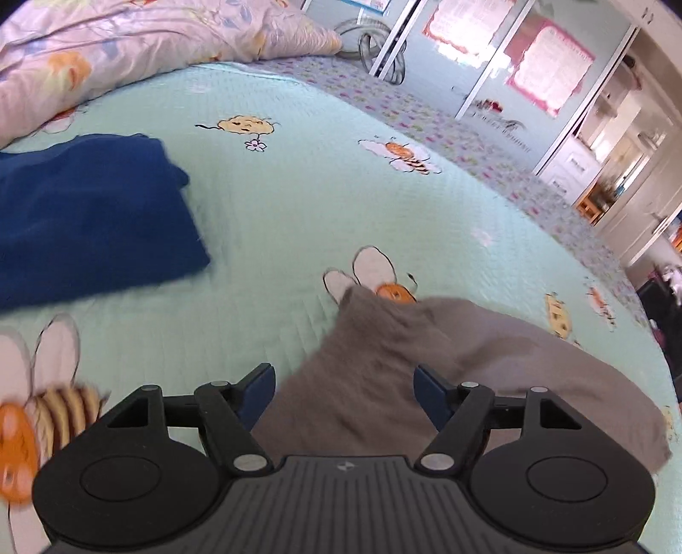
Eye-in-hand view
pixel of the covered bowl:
covered bowl not visible
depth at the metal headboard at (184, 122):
metal headboard not found
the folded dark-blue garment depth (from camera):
17 centimeters
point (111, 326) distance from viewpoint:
18 centimeters
